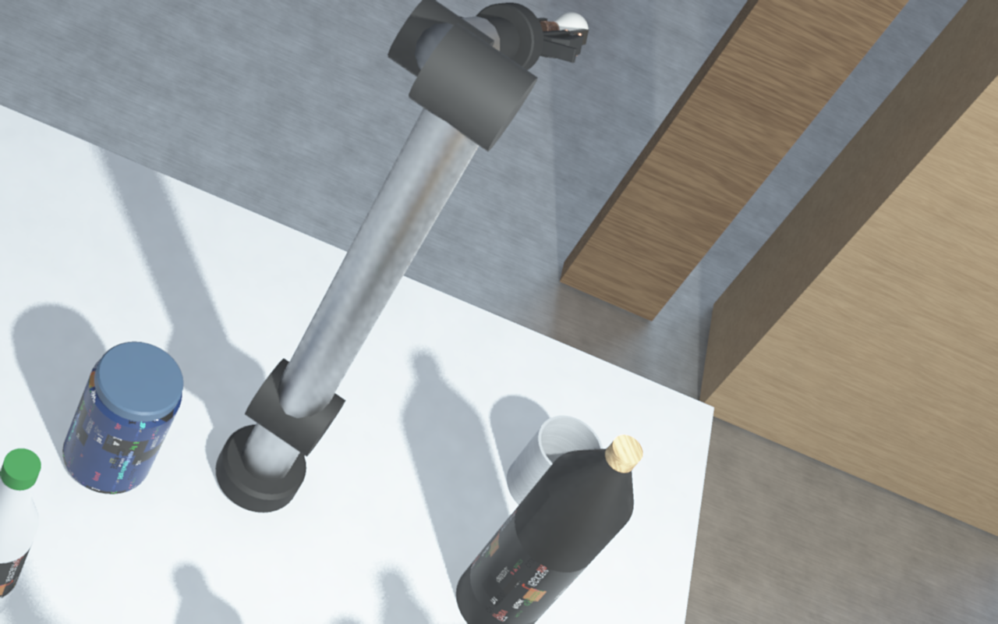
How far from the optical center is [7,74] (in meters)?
2.92

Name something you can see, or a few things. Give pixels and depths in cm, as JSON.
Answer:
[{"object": "jar", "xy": [123, 417], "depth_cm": 157.1}]

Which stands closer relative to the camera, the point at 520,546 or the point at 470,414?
the point at 520,546

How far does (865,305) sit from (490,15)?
1.32m

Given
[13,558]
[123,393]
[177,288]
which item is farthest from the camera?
[177,288]

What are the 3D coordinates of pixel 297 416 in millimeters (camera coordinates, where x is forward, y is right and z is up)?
(1619, -187, -97)

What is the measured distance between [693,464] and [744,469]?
1.09 metres

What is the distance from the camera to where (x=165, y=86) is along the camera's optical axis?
304.0 cm

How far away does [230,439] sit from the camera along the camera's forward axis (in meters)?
1.73

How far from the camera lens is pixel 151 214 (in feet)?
6.20

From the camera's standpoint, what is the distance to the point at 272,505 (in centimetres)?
171.7

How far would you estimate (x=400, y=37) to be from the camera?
5.008 ft

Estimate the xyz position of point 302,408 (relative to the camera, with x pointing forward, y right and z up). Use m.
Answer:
(1.606, -0.181, -0.089)

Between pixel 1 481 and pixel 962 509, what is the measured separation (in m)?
2.16

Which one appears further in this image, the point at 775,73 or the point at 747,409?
the point at 747,409

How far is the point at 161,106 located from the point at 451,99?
1.84 metres

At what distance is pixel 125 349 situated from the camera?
5.242 ft

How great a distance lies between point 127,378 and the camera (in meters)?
1.58
